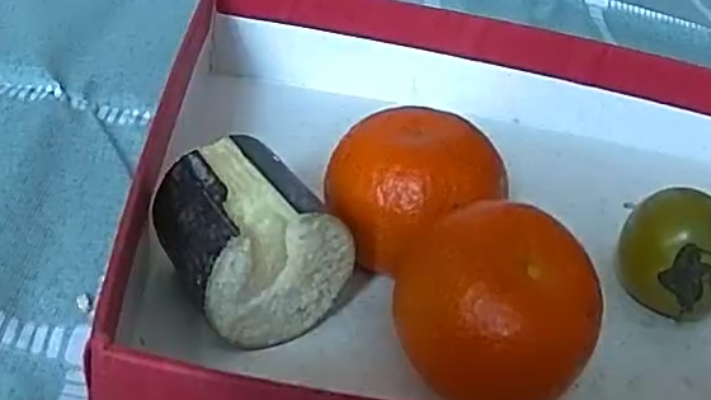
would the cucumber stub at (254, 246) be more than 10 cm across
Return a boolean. False
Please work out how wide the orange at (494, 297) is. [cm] About 4.2 cm
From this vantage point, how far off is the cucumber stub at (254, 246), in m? About 0.189 m
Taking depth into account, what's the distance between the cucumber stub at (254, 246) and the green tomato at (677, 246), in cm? About 10.8 cm
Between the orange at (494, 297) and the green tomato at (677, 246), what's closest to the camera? The orange
